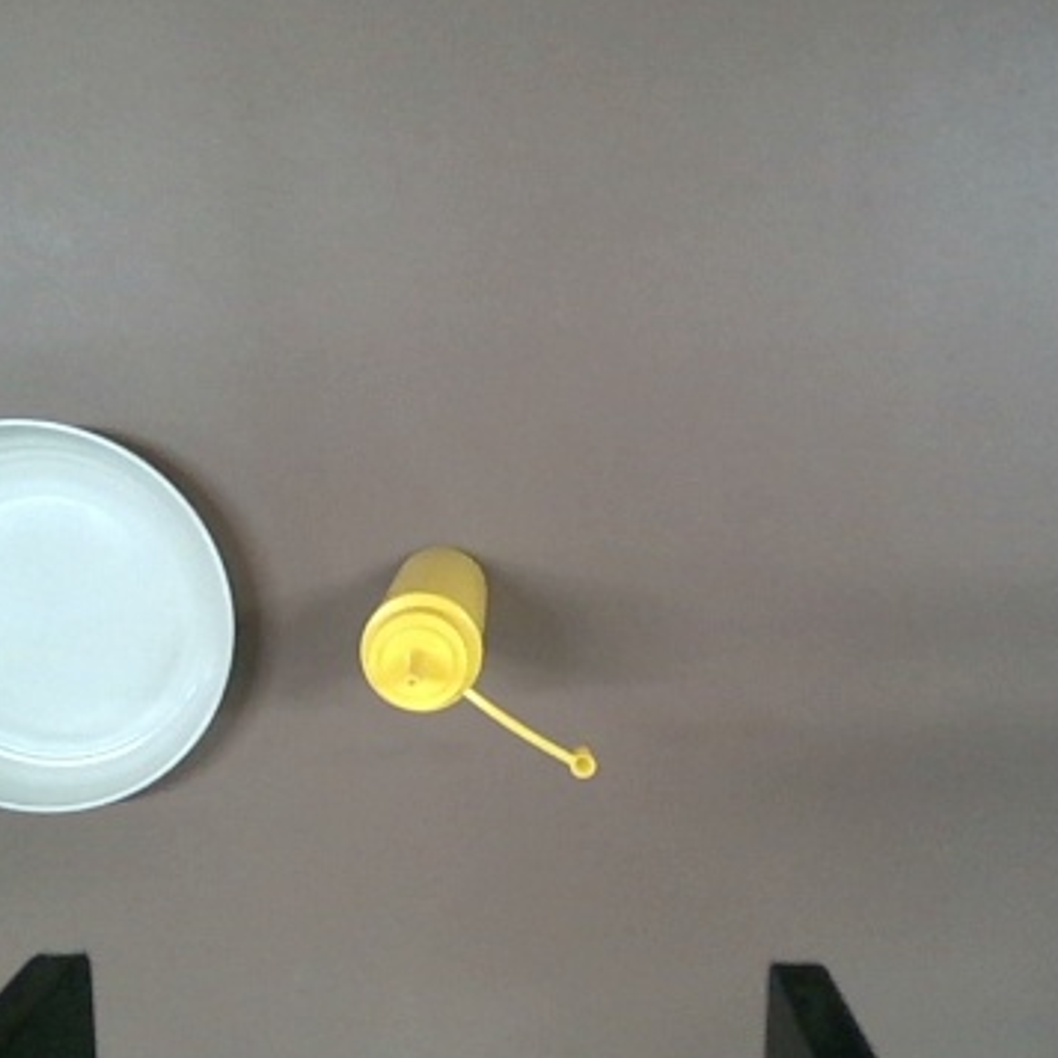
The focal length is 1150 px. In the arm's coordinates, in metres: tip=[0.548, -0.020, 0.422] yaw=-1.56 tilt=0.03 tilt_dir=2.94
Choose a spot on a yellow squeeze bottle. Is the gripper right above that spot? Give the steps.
Yellow squeeze bottle: at (426, 625)
Where the gripper would land: (491, 564)
Error right in the picture ~ -0.022 m
Error up in the picture ~ -0.002 m
Picture right, in the arm's axes = (cos(yaw), sin(yaw)) = (cos(-1.56), sin(-1.56)) = (0.011, -1.000)
Picture up, in the arm's axes = (-sin(yaw), cos(yaw)) = (1.000, 0.011)
Move = error right * picture right + error up * picture up = -0.022 * (0.011, -1.000) + (-0.002) * (1.000, 0.011) = (-0.002, 0.022) m
Target = tip + move = (0.548, -0.020) + (-0.002, 0.022) = (0.546, 0.002) m
Distance to move = sqrt((-0.002)**2 + 0.022**2) = 0.022 m
Lined up (within 0.02 m)? 0.022 >= 0.02, so no
